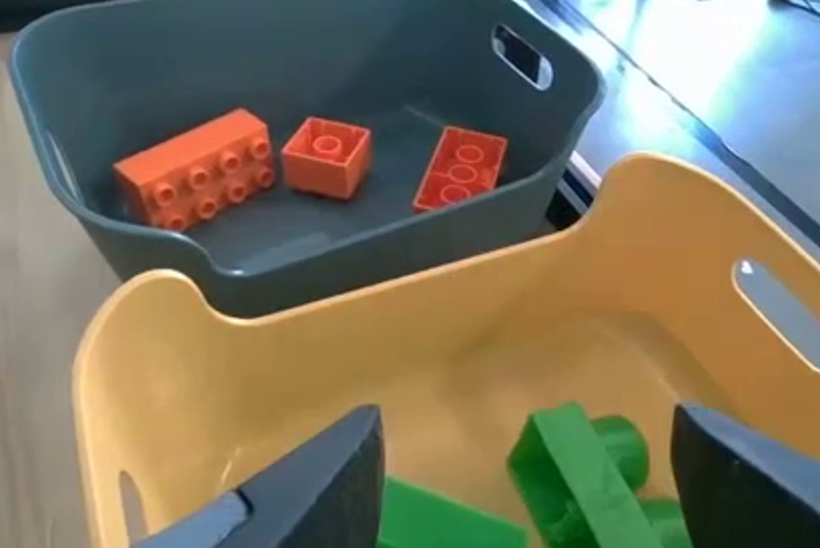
Quick question: the smooth yellow bin seen at (602, 318) or the red block seen at (464, 171), which is closer to the gripper's fingertips?
a: the red block
b: the smooth yellow bin
b
Pretend the robot grabs the red-orange block seen at (191, 177) and brings it to the smooth yellow bin seen at (602, 318). Does the gripper carry it left or right in the frame?
a: left
b: right
b
quick one: in the image, would the red-orange block seen at (191, 177) go down or up to get to the smooth yellow bin seen at (602, 318)?
a: up
b: down
b
If the gripper moves 10 cm straight forward, do its fingertips overshoot the position level with the red-orange block seen at (191, 177)?
a: No
b: Yes
a
